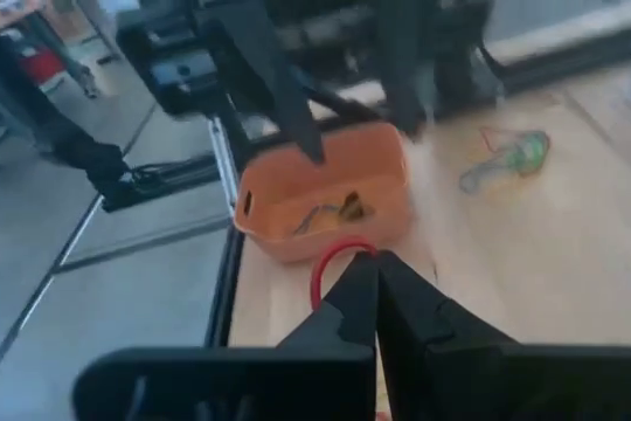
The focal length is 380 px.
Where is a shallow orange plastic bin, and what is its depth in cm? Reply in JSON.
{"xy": [289, 186], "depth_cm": 53.3}
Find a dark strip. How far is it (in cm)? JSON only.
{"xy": [76, 234], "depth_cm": 241.8}
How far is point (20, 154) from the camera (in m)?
3.855
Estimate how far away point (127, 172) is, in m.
0.683
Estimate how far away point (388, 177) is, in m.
0.520
